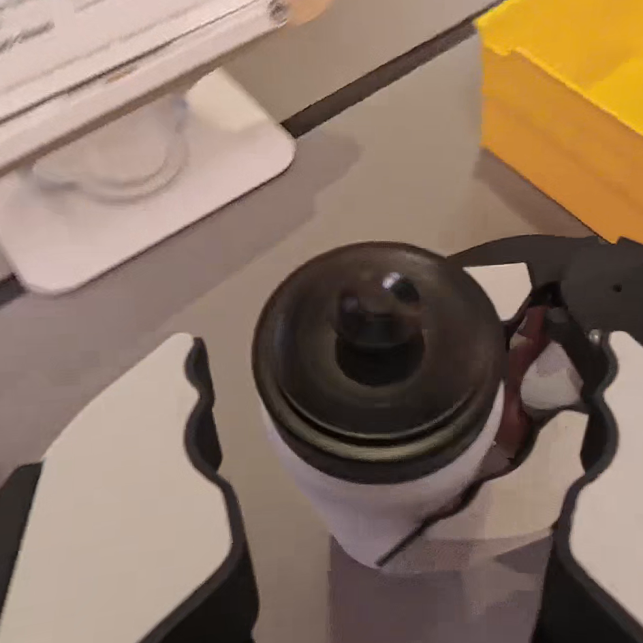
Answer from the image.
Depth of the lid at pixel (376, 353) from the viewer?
around 12.3 cm
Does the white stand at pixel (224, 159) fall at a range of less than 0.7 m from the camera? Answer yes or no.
yes
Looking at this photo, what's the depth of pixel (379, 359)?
around 12.4 cm
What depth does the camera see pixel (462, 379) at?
around 12.4 cm
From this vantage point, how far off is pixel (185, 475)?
around 8.5 cm
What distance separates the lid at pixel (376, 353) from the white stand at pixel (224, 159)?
around 38.3 cm
